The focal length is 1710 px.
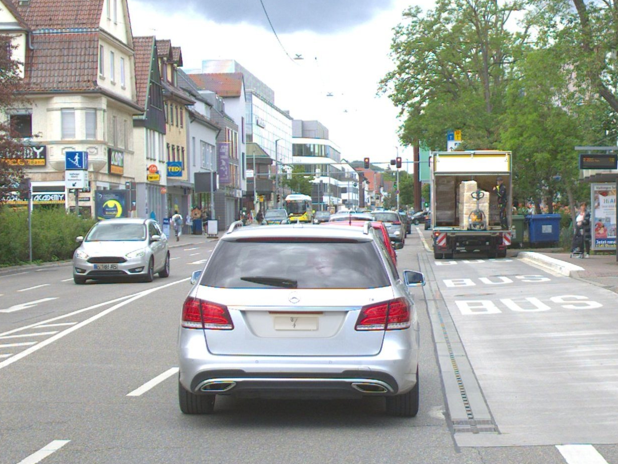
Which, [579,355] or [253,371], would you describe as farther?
[579,355]

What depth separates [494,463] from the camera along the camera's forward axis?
1078 centimetres

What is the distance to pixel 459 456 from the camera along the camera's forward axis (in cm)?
1097

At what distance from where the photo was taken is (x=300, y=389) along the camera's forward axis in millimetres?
11774

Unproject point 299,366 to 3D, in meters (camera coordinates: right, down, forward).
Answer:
(-0.07, 0.91, 11.71)

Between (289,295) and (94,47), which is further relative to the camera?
(94,47)

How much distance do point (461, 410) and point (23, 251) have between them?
4038cm

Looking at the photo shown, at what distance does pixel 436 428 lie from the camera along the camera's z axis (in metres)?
12.5

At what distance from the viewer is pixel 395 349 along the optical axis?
1186 centimetres

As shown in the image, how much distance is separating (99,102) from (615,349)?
204 feet

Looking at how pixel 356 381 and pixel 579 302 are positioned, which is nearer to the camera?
pixel 356 381

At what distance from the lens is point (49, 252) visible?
55790 mm

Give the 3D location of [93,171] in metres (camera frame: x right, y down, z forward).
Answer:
(-8.55, -2.38, 68.35)

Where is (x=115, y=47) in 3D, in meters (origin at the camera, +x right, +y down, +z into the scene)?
(-8.98, -8.51, 80.10)

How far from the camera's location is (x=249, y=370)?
11781 mm

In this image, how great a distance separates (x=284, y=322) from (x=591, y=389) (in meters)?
4.27

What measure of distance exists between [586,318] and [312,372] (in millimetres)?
13466

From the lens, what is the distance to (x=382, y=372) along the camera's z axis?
11753mm

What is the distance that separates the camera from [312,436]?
12.0m

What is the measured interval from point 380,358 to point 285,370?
0.67 metres

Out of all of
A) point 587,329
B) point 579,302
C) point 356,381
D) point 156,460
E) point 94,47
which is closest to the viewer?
point 156,460

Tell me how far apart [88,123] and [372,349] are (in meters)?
68.5

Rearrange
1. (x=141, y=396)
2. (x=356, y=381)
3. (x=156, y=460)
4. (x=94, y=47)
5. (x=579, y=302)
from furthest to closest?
(x=94, y=47), (x=579, y=302), (x=141, y=396), (x=356, y=381), (x=156, y=460)
